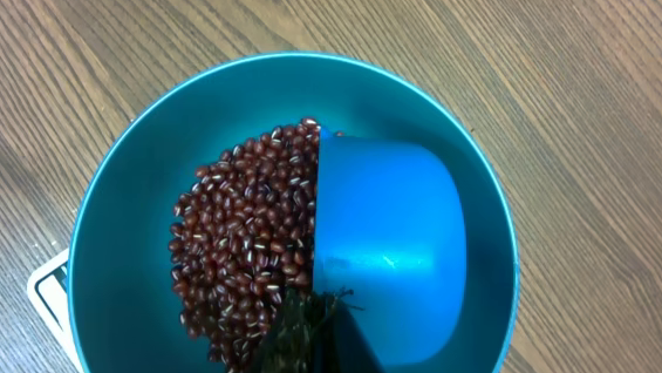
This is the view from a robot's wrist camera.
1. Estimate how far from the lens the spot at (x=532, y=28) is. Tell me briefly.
Around 262 mm.
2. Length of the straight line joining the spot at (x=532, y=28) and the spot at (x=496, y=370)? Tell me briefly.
About 227 mm, straight-line.
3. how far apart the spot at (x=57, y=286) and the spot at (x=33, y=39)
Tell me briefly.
approx 152 mm
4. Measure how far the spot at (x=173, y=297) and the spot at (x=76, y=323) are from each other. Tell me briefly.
About 54 mm.
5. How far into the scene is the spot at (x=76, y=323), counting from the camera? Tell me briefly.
About 133 mm from the camera.
